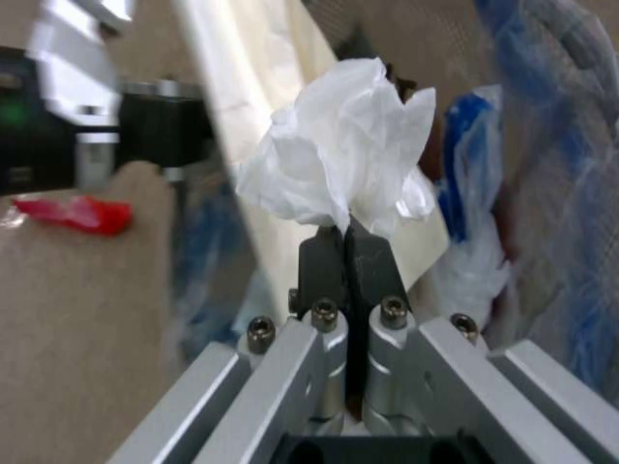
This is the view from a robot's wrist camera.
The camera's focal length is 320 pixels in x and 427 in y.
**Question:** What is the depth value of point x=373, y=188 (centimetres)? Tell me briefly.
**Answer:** Close to 13.3 cm.

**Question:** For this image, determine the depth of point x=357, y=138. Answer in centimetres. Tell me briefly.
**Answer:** 12.8 cm from the camera.

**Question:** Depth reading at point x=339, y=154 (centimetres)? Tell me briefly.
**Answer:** Roughly 12.8 cm from the viewpoint.

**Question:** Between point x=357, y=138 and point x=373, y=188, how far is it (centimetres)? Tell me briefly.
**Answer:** Approximately 1.7 cm.

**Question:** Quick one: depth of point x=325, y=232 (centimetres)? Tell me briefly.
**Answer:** It's about 13.1 cm away.

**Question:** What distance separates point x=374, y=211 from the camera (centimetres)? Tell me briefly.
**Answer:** About 13.5 cm from the camera.

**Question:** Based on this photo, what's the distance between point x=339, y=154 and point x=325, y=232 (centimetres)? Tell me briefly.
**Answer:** Straight line: 2.5 cm.

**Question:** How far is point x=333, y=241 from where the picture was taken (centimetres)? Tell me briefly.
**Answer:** 12.6 cm, roughly.

